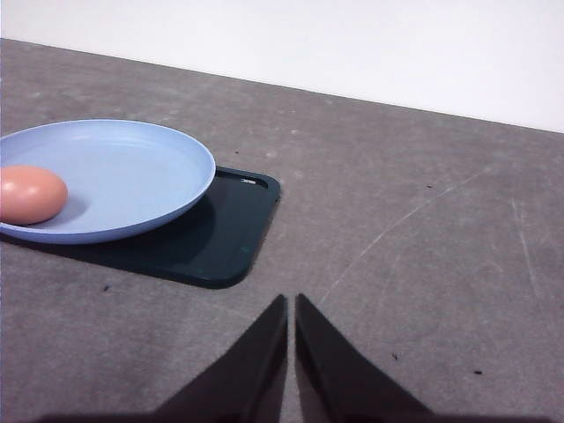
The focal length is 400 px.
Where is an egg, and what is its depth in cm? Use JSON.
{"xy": [33, 194], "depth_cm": 28.7}
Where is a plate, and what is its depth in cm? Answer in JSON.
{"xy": [132, 174], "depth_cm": 38.2}
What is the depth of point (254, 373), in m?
0.078
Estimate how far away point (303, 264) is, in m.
0.320
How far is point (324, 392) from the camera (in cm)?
7.2
